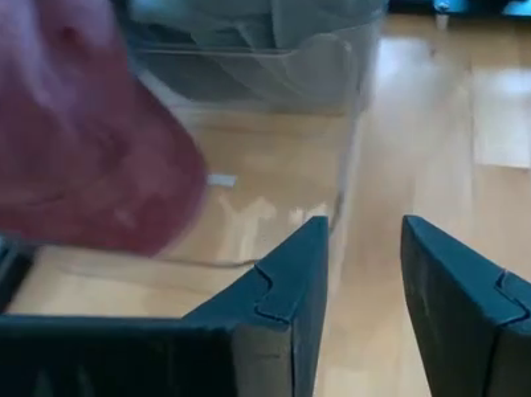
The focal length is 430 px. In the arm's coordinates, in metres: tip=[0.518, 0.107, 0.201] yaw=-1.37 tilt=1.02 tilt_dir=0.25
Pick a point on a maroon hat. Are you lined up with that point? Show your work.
Maroon hat: at (43, 146)
Going straight down, the gripper lands at: (363, 392)
Error right in the image ≈ -0.174 m
Error up in the image ≈ 0.104 m
Image right, in the arm's axes = (cos(yaw), sin(yaw)) = (cos(-1.37), sin(-1.37)) = (0.199, -0.980)
Image up, in the arm's axes = (-sin(yaw), cos(yaw)) = (0.980, 0.199)
Move = error right × image right + error up × image up = -0.174 × (0.199, -0.980) + 0.104 × (0.980, 0.199) = (0.067, 0.191) m
Target = tip + move = (0.518, 0.107) + (0.067, 0.191) = (0.585, 0.298) m
Length of the move = √(0.067² + 0.191²) = 0.202 m
Lined up (within 0.02 m)? 0.202 ≥ 0.02, so no
